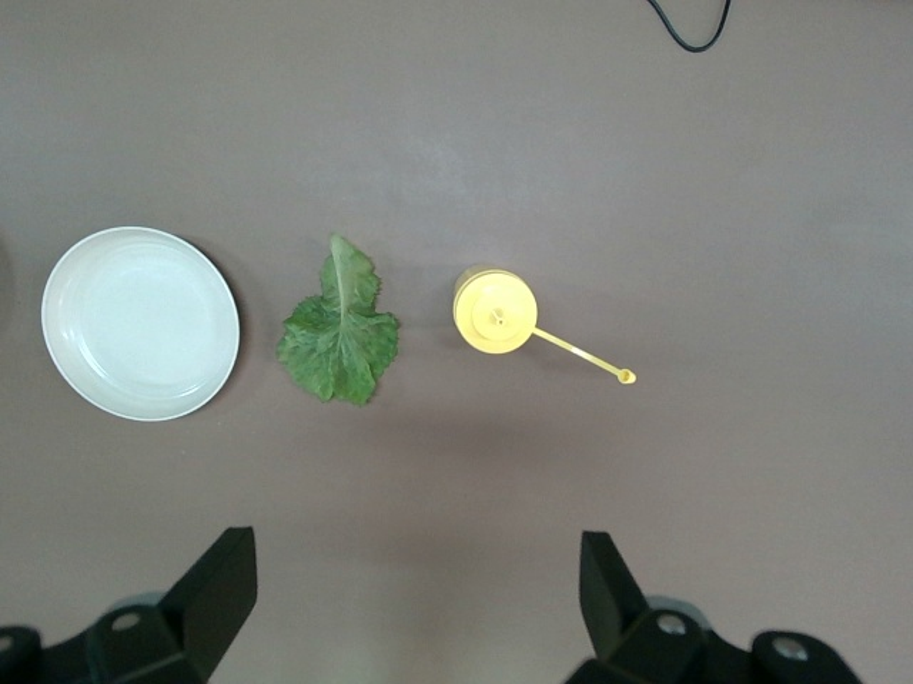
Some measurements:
Operator: Measured side to side, is the plate larger than 10 inches? Answer in JSON.
Robot: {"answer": false}
Operator: Quick check: how far is the plate at (140, 327) from the leaf at (337, 345), in inches? Answer in JSON.
Robot: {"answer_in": 8.2}
Operator: Tell me the distance from the viewpoint to the leaf. (Unit: inches) Answer in JSON.
Robot: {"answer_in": 22.2}
Operator: what is distance of the plate to the camera
(Unit: inches) Answer in JSON.
Robot: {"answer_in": 22.5}
